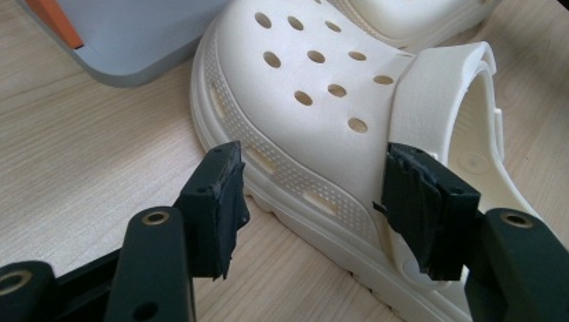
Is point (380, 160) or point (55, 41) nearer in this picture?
point (380, 160)

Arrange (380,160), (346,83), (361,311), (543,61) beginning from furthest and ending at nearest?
(543,61) > (361,311) > (346,83) > (380,160)

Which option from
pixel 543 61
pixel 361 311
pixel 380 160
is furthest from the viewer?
pixel 543 61

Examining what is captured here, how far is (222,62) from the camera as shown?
14.4cm

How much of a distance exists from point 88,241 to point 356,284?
0.479 feet

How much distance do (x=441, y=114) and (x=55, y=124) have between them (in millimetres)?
186

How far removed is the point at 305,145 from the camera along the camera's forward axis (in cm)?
13.5

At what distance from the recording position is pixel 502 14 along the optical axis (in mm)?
353

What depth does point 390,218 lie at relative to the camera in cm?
10.0

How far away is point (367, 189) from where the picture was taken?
0.417 feet

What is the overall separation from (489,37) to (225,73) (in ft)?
1.068

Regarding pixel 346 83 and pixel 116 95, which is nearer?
pixel 346 83

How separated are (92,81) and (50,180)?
0.063m

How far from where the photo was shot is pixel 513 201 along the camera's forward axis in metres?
0.166

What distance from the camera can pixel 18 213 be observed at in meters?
0.141

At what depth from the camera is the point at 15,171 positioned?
0.481 ft

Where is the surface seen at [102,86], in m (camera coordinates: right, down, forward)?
(-0.108, -0.045, 0.176)

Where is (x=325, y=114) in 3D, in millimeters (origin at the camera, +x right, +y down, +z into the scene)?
(19, -21, 135)

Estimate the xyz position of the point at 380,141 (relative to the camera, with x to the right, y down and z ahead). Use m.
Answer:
(0.039, -0.008, 0.120)

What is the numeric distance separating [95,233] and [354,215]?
12.7cm

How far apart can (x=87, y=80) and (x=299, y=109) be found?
0.429 feet

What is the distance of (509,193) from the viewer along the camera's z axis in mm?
165

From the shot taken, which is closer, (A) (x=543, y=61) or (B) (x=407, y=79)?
(B) (x=407, y=79)
